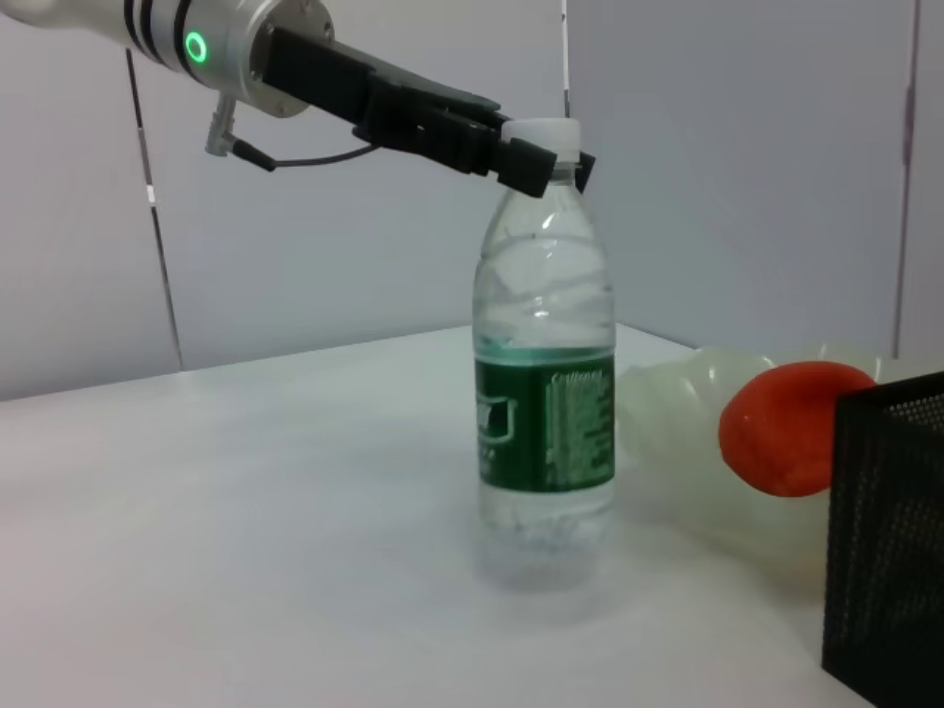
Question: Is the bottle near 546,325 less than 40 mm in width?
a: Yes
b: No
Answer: b

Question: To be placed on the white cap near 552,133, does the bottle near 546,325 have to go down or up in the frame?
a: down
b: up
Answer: b

